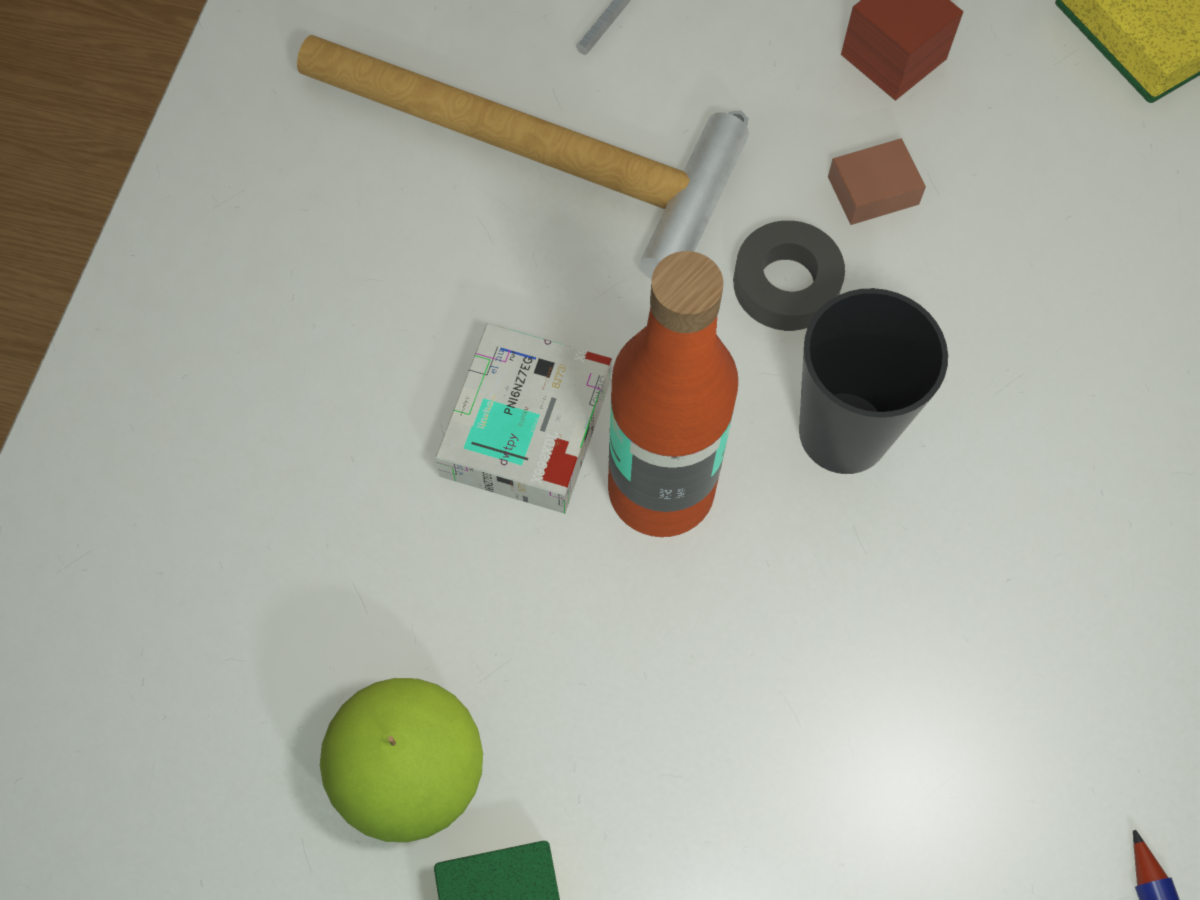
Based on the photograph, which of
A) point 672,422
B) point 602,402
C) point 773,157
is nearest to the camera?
point 672,422

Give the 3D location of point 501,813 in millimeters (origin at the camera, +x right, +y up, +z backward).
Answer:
(-50, -185, -765)

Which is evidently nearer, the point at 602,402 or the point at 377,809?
the point at 377,809

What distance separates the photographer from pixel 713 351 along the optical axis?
66.8cm

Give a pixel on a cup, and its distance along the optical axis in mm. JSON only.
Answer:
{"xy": [868, 373], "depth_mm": 831}

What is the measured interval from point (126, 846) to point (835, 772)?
36.3 centimetres

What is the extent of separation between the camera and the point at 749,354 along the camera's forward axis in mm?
868

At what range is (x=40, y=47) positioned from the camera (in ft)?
6.67

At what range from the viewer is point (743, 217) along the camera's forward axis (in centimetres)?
90.4

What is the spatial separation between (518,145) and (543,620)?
11.48 inches

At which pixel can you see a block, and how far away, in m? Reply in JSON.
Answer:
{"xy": [876, 181], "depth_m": 0.890}

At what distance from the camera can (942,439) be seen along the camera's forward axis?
33.39 inches

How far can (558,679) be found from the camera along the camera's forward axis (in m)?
0.79

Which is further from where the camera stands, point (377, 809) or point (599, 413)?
point (599, 413)

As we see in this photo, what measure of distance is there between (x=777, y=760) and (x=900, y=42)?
16.98 inches

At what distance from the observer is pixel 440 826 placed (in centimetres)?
72.1

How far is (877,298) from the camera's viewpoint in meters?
0.77

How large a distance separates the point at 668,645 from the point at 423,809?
16.5 centimetres

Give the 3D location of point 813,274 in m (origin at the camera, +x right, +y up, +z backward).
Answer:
(0.126, 0.104, -0.884)
